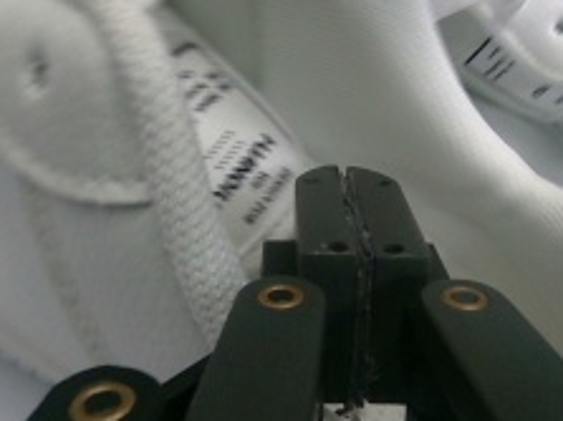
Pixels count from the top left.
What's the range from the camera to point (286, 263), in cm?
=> About 9.3 cm.
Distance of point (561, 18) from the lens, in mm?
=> About 155 mm.
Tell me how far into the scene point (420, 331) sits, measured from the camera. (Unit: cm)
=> About 7.7 cm.
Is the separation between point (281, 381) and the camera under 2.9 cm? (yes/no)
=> No.
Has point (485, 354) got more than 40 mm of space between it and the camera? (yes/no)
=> Yes.
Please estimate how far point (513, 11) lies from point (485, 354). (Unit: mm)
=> About 127 mm.
